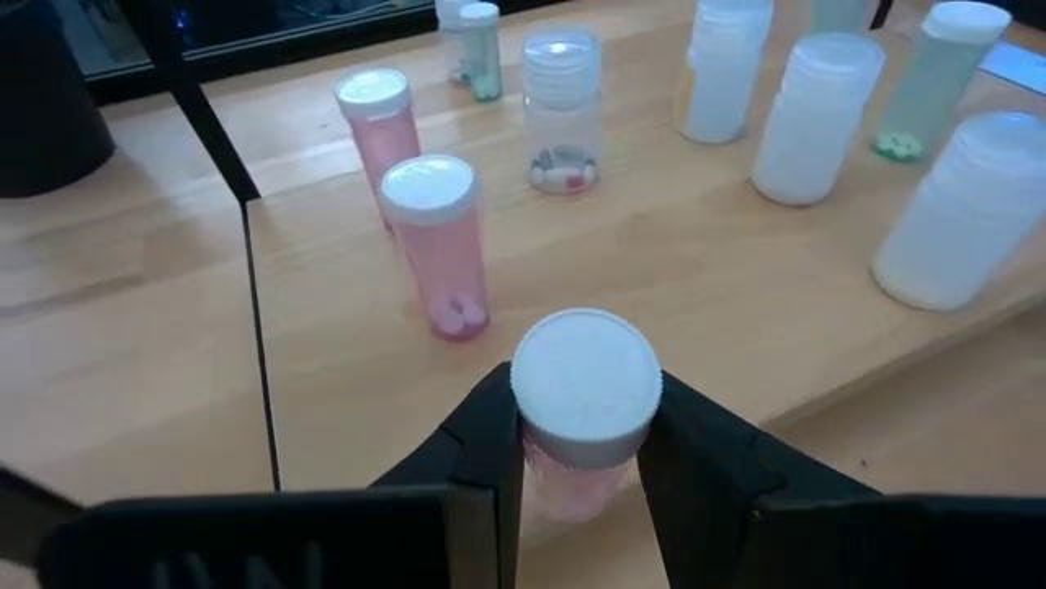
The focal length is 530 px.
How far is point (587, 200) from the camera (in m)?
0.240
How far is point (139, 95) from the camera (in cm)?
42.8
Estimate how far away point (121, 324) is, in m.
0.255
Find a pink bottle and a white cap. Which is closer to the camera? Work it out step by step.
Pink bottle: pixel (430, 185), depth ≈ 14.8 cm
White cap: pixel (585, 368), depth ≈ 9.2 cm
Comparison: 9.2 < 14.8
Closer: white cap
